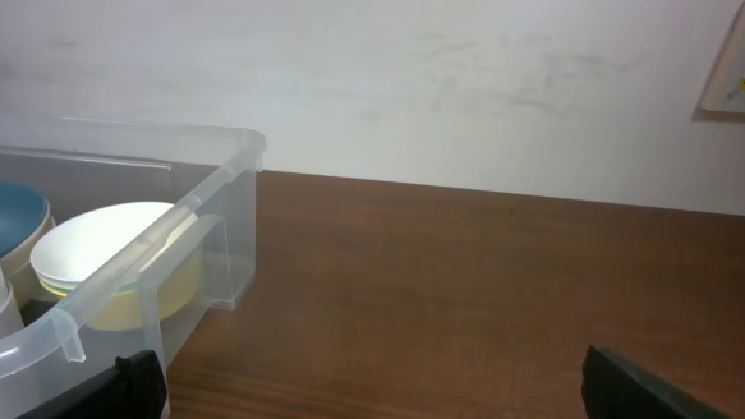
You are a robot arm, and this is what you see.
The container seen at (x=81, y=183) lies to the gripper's left.
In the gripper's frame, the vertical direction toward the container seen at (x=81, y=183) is down.
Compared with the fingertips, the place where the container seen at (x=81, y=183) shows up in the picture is higher.
